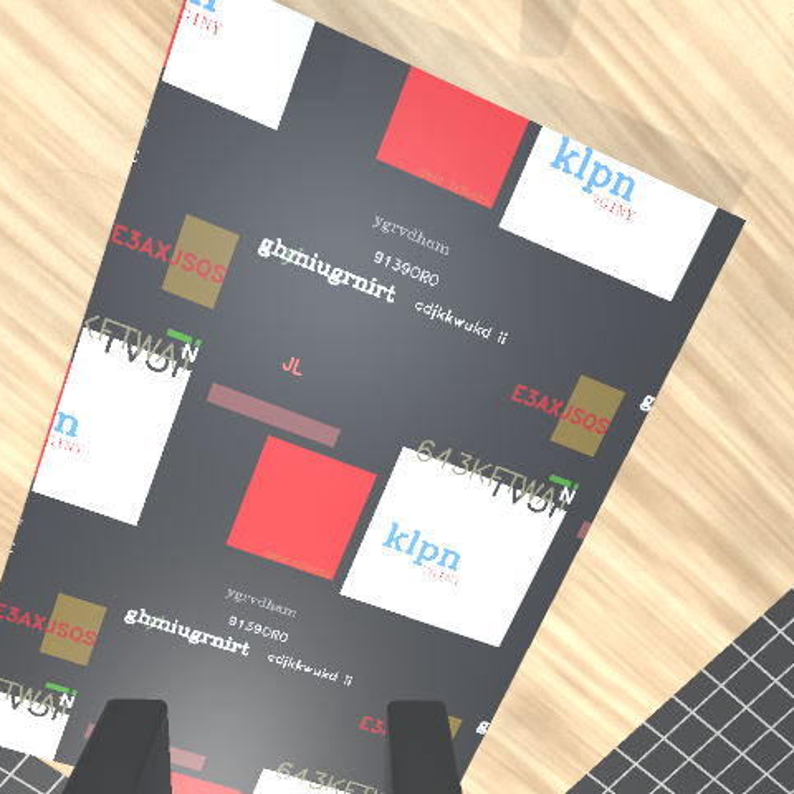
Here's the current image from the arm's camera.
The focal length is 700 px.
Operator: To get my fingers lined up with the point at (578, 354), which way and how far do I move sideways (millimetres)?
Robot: right 75 mm
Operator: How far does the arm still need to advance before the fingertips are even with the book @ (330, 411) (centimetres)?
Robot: 9.0 cm
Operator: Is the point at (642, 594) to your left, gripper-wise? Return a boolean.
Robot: false
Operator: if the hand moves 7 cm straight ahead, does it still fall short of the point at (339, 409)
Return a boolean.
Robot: true
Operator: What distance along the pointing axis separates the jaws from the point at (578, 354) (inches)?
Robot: 3.6 in
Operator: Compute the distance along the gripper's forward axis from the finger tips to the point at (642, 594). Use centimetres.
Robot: 10.1 cm
